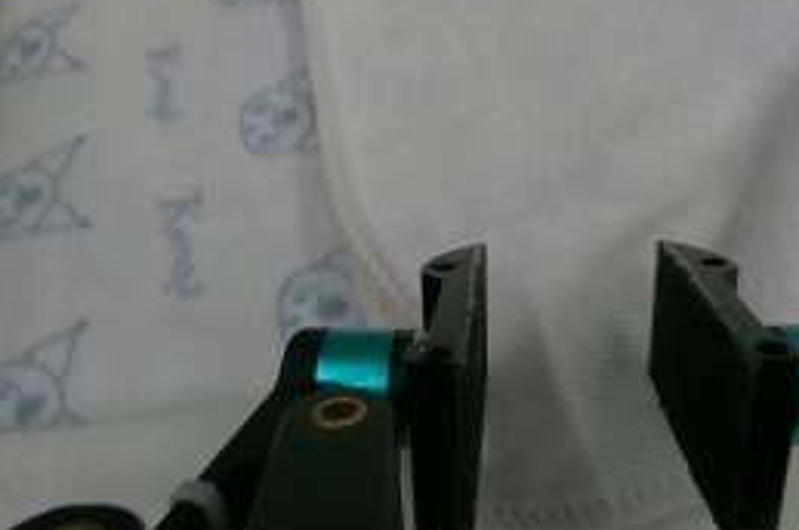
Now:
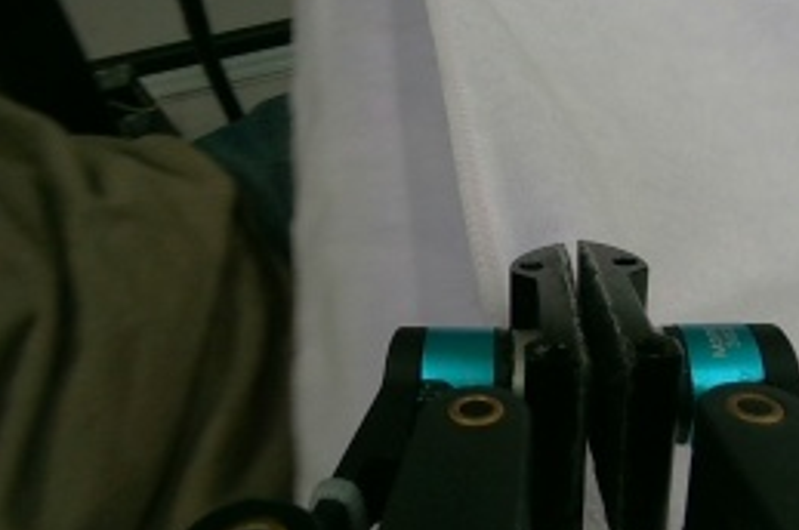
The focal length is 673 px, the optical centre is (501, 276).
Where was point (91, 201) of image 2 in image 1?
out of view
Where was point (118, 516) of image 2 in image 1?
out of view
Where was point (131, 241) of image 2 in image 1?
out of view
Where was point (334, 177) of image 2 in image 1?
[4, 25]
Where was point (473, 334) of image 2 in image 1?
on the gripper
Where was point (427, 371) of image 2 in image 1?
on the gripper
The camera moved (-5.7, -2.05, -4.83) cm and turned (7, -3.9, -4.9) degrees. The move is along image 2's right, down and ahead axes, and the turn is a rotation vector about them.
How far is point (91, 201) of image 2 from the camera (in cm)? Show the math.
In image 1: out of view, so can't triangulate
Estimated depth: about 28.3 cm
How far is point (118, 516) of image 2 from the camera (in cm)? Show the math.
In image 1: out of view, so can't triangulate
Estimated depth: about 23.8 cm
